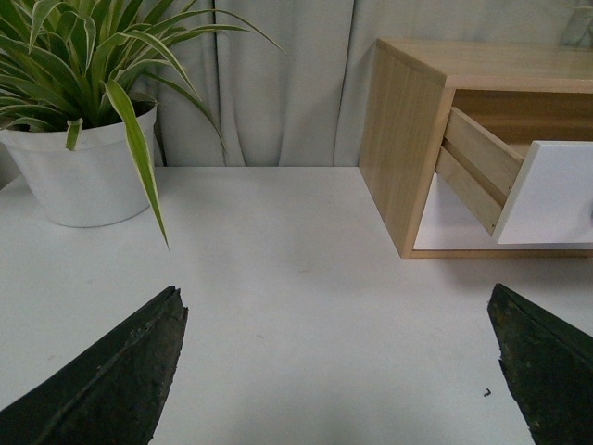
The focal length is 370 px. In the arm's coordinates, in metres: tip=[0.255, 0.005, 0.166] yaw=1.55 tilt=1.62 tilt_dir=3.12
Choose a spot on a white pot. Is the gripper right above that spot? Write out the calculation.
White pot: pixel (87, 185)
Going straight down, the gripper lands: below the image
Error right in the image ≈ -0.253 m
Error up in the image ≈ 0.327 m
Image right, in the arm's axes = (cos(yaw), sin(yaw)) = (cos(1.55), sin(1.55)) = (0.021, 1.000)
Image up, in the arm's axes = (-sin(yaw), cos(yaw)) = (-1.000, 0.021)
Move = error right × image right + error up × image up = -0.253 × (0.021, 1.000) + 0.327 × (-1.000, 0.021) = (-0.332, -0.246) m
Target = tip + move = (0.255, 0.005) + (-0.332, -0.246) = (-0.077, -0.241) m
Length of the move = √((-0.332)² + (-0.246)²) = 0.413 m
Lined up (within 0.02 m)? 0.413 ≥ 0.02, so no
